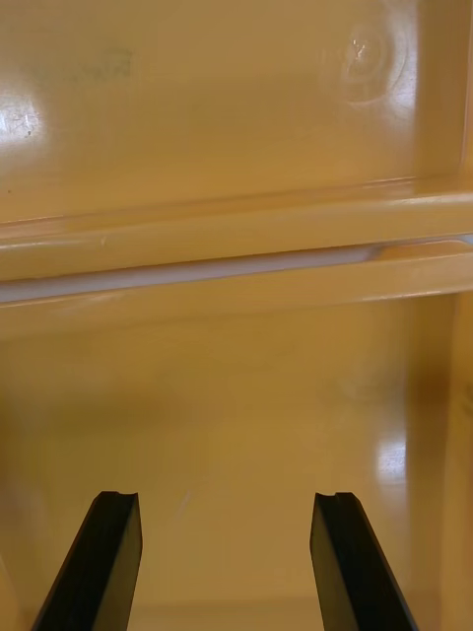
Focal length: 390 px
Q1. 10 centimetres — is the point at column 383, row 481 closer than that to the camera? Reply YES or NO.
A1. NO

